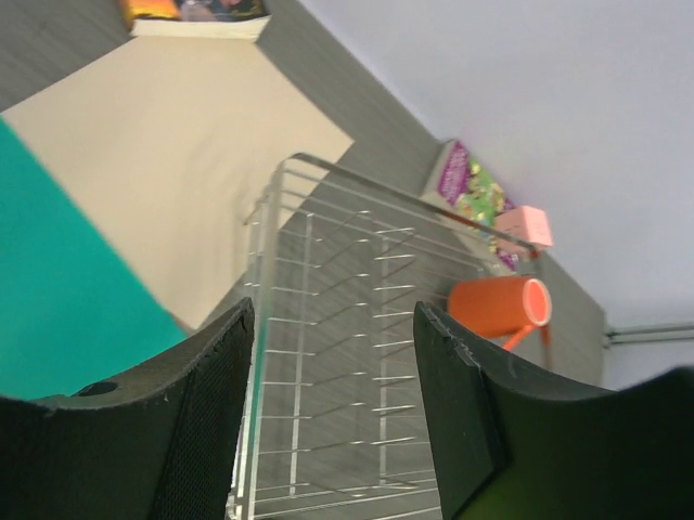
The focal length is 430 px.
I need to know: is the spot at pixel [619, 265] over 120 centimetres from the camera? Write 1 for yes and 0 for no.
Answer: 0
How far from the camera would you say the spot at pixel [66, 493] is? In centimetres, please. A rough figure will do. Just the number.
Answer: 5
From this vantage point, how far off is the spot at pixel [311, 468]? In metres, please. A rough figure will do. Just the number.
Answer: 0.43
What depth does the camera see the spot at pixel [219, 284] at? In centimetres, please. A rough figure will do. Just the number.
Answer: 40
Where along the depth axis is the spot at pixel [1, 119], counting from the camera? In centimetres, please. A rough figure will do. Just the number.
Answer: 34
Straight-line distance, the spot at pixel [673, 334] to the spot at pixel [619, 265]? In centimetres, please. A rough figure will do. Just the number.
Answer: 22
